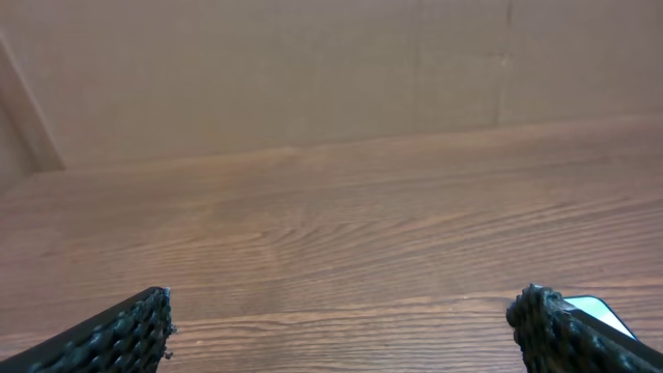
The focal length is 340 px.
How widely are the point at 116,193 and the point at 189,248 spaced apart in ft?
0.763

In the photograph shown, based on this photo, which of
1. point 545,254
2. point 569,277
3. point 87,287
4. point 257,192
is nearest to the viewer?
point 569,277

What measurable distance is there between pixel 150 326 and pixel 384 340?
228mm

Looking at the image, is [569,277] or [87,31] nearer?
[569,277]

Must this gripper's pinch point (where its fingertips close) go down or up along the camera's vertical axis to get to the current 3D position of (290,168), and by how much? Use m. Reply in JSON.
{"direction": "up", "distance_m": 0.064}

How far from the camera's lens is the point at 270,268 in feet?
1.154

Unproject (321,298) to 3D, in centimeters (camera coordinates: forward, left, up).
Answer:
(31.1, 1.0, -10.3)

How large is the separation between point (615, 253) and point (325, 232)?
0.293m

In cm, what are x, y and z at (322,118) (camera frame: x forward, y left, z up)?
(60.6, 1.8, 12.3)

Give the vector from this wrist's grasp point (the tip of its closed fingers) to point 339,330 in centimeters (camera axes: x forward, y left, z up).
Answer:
(18.6, -0.7, -8.6)

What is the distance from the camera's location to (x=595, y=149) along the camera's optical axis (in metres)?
0.502

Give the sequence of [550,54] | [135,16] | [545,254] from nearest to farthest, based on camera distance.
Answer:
[545,254]
[135,16]
[550,54]

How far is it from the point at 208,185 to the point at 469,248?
383 millimetres

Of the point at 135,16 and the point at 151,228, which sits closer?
the point at 151,228

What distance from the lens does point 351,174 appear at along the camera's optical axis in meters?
0.511

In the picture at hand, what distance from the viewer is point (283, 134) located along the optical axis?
0.617 meters

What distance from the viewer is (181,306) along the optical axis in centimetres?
32.0

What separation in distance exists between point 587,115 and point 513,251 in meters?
0.443

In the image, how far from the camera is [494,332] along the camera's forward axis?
26.5 centimetres

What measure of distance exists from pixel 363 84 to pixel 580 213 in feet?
1.209

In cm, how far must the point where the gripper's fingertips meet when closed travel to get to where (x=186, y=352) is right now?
24.0

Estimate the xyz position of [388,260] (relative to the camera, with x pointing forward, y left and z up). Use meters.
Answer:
(0.345, -0.058, -0.075)

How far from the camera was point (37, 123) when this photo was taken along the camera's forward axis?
0.601 metres

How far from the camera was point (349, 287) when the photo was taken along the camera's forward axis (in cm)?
32.0

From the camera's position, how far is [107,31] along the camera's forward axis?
0.534m

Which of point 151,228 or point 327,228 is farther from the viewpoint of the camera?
point 151,228

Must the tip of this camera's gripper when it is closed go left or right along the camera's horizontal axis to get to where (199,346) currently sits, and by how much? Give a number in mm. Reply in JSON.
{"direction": "left", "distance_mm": 111}
